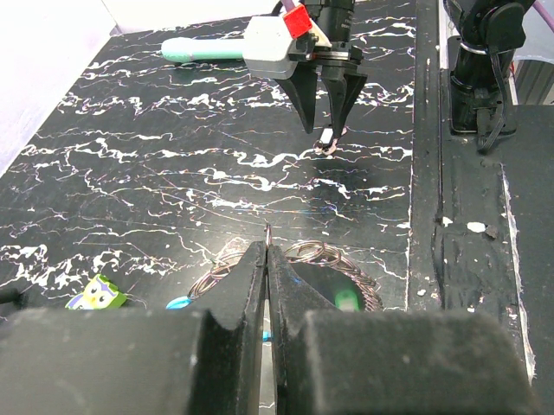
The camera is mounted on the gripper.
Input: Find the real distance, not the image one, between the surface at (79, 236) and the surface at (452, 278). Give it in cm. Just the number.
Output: 48.4
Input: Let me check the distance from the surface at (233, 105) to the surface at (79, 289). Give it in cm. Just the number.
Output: 35.6
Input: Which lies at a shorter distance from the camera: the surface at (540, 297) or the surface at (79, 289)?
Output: surface at (540, 297)
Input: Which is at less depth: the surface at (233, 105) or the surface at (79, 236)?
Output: surface at (79, 236)
